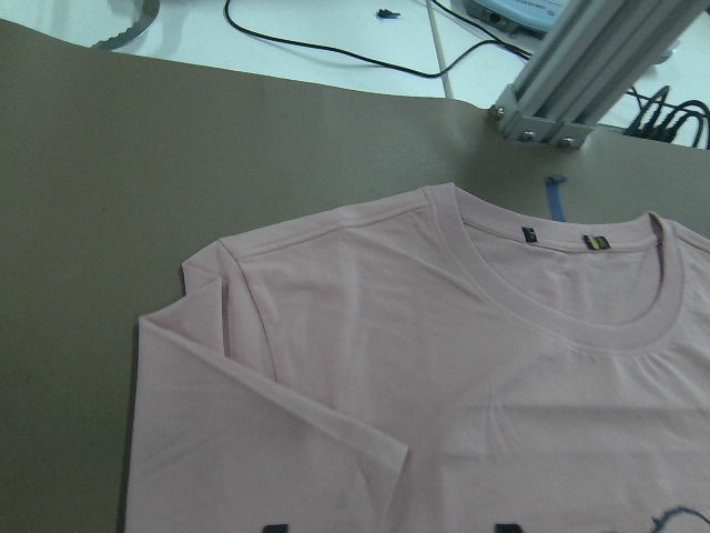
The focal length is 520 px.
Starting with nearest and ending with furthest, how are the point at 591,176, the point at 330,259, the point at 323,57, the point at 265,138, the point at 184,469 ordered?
the point at 184,469
the point at 330,259
the point at 265,138
the point at 591,176
the point at 323,57

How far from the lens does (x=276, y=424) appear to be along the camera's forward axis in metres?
0.23

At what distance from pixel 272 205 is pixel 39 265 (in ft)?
0.39

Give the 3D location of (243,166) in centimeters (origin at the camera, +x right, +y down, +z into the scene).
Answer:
(-6.5, -6.0, 29.9)

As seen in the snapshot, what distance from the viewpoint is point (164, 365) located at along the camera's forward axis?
0.766 ft

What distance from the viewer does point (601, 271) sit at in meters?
0.34

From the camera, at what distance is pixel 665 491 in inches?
10.73

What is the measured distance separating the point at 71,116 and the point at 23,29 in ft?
0.23

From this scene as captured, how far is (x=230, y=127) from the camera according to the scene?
0.31m

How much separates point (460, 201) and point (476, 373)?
0.12 meters

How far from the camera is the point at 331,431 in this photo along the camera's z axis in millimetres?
238

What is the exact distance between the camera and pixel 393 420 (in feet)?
0.82

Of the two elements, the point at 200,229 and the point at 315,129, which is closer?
the point at 200,229

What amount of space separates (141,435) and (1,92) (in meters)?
0.20

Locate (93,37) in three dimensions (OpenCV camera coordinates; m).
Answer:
(-0.229, -0.203, 0.449)

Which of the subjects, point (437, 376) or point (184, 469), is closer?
point (184, 469)

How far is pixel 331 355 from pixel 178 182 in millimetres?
126

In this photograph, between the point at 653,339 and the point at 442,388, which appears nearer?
the point at 442,388

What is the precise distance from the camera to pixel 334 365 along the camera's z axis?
0.26 meters

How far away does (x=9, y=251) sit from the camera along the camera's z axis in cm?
23.9

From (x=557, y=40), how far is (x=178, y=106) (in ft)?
0.76

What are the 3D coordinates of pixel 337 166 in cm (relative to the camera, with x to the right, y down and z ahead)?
(-1.1, -6.4, 31.9)

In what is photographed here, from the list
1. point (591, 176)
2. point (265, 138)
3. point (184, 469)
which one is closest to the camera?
point (184, 469)
